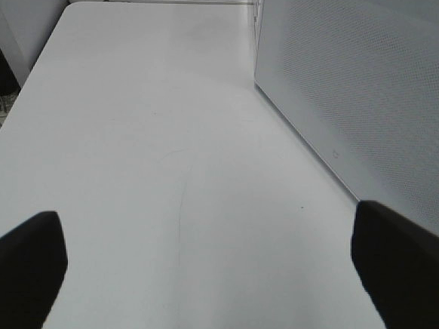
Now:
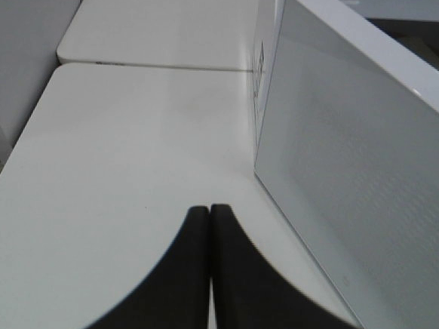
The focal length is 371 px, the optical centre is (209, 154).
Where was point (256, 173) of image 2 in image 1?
[256, 83]
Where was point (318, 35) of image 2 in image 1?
out of view
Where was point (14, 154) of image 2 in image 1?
[33, 74]
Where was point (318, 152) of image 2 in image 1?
[309, 36]
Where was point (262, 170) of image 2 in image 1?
[261, 78]
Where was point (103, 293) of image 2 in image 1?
[120, 177]
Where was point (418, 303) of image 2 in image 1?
[395, 148]
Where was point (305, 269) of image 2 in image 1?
[300, 157]
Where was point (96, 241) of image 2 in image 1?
[111, 139]
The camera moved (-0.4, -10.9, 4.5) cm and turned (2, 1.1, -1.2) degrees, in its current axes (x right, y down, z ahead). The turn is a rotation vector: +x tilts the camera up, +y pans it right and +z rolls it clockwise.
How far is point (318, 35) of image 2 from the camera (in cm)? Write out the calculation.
Match in image 1: out of view, so can't triangulate
Depth ≈ 31.2 cm
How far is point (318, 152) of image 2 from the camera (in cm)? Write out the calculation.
Match in image 1: (309, 36)
Lens distortion: small
With the camera's turn undone = (309, 36) rotated by (-2, -1.1, 1.2) degrees = (303, 53)
Parallax in y = 53 - 152 = -99 px
Pixels from centre = 53 - 154 = -101 px
Depth = (focal length · move down - pixels from centre · move ahead) / parallax = (371 · (-10.9) - (-101) · 4.5) / (-99) = (-4043.9 - (-454.5)) / (-99) = -3589.4 / (-99) = 36.3 cm
